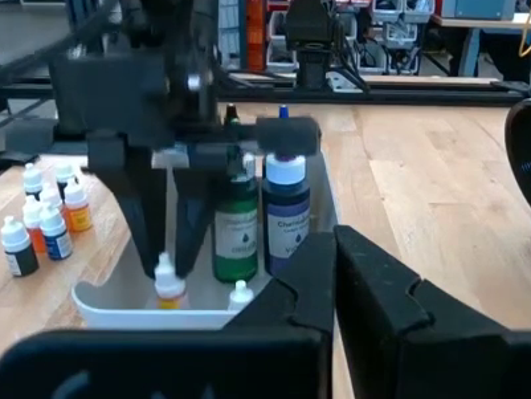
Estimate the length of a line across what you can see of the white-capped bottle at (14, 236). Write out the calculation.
True span ≈ 4.8 cm
Edge pixels: (8, 216), (26, 274)
Span in the image = √((26 - 8)² + (274 - 216)²) = 61 px
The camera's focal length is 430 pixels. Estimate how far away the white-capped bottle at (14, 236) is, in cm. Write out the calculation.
Depth = focal length × true span / span in the image = 430 × 4.8 / 61 = 33.8 cm
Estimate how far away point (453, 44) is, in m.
2.545
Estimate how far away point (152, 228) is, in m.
0.255
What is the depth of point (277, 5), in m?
2.342
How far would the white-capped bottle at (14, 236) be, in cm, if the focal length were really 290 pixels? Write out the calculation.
Depth = focal length × true span / span in the image = 290 × 4.8 / 61 = 22.8 cm
